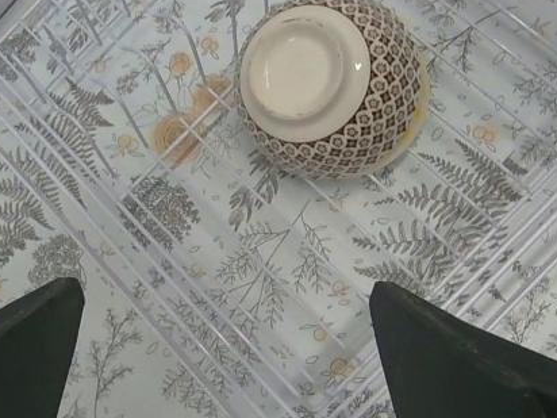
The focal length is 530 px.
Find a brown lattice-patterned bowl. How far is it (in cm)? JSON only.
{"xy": [331, 87], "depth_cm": 27.7}
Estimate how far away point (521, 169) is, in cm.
34.5
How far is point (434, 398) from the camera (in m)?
0.105
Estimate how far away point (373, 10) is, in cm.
29.4
